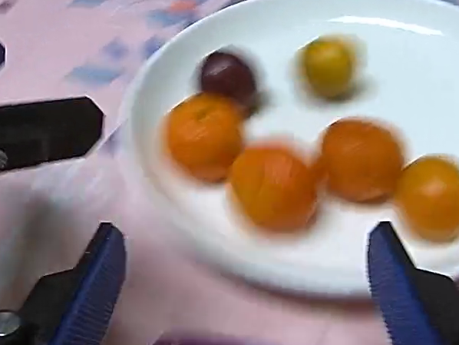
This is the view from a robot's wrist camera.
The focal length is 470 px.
The breadth of the big mandarin seen at <272, 185> is about 0.041 m.
Relative to the camera, the round orange citrus fruit seen at <434, 199> sits at a depth of 0.190 m.
